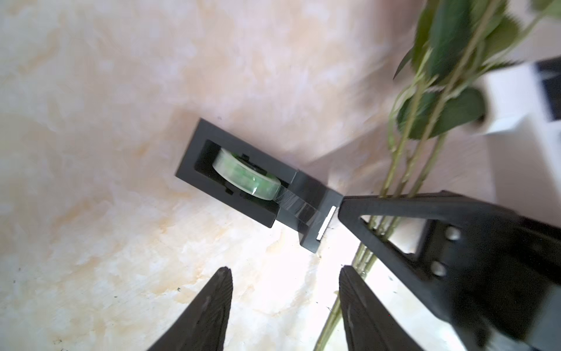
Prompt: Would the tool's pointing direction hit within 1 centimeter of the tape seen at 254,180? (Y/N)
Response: N.

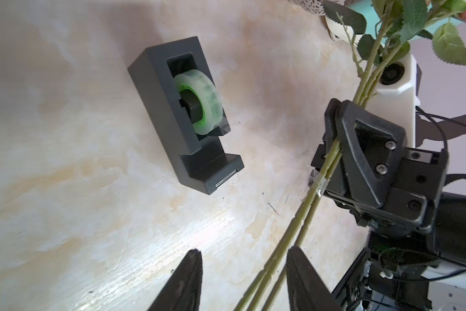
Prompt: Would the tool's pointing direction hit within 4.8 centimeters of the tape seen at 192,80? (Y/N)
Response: N.

